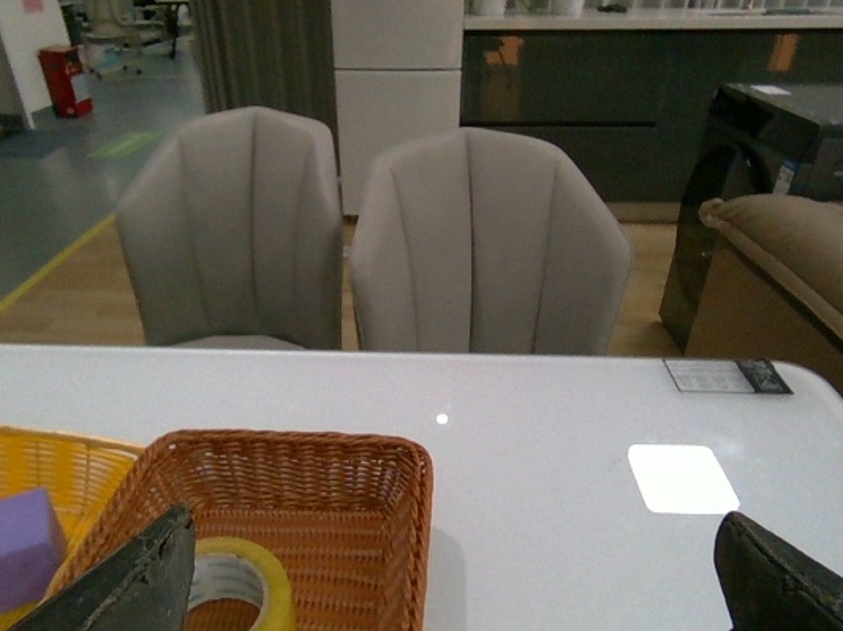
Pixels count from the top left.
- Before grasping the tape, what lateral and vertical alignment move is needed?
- Left: 13.7 cm and down: 31.0 cm
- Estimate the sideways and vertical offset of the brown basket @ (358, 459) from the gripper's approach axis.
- Left: 4.8 cm and down: 25.6 cm
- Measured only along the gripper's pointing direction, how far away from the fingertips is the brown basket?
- 36.3 cm
